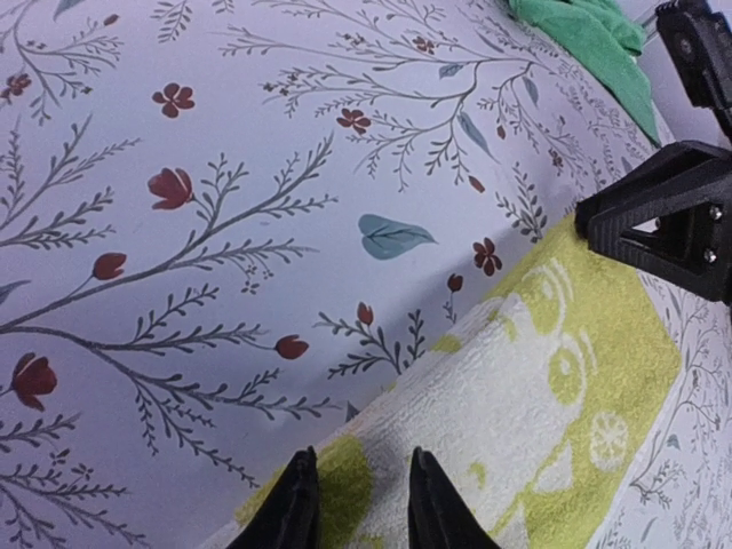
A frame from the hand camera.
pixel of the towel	[572, 378]
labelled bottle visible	no
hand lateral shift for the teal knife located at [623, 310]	teal knife not visible
